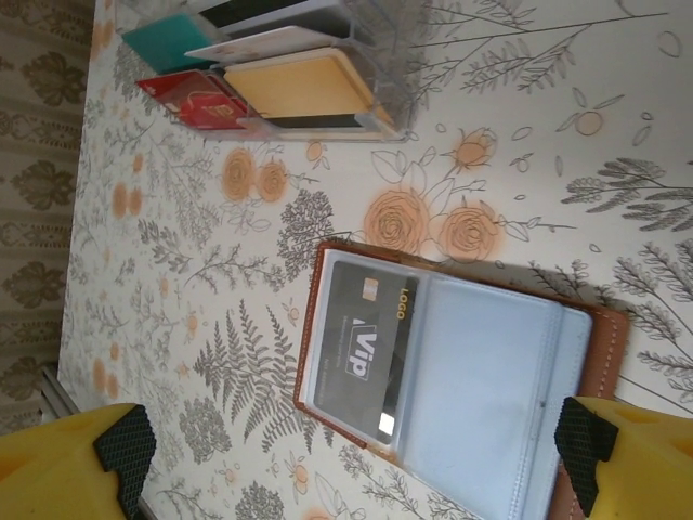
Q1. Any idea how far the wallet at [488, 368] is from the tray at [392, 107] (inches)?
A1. About 5.0 inches

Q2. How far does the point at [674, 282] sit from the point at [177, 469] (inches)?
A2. About 15.1 inches

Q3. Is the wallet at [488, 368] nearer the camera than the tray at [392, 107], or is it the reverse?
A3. The wallet

